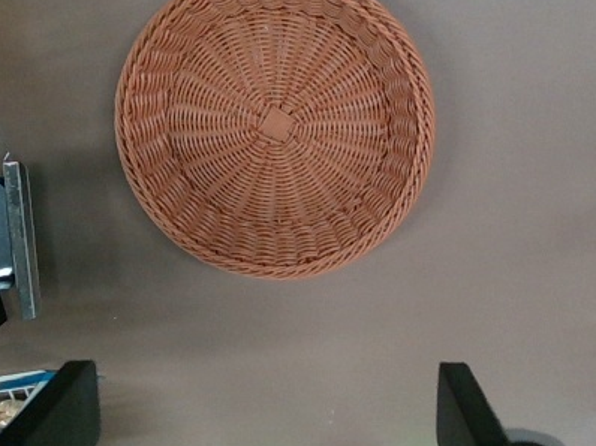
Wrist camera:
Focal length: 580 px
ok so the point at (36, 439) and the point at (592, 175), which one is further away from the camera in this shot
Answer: The point at (592, 175)
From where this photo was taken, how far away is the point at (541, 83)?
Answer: About 555 mm
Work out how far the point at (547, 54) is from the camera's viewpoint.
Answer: About 545 mm
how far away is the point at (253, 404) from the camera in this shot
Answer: About 704 mm
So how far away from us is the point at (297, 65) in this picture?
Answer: About 545 mm
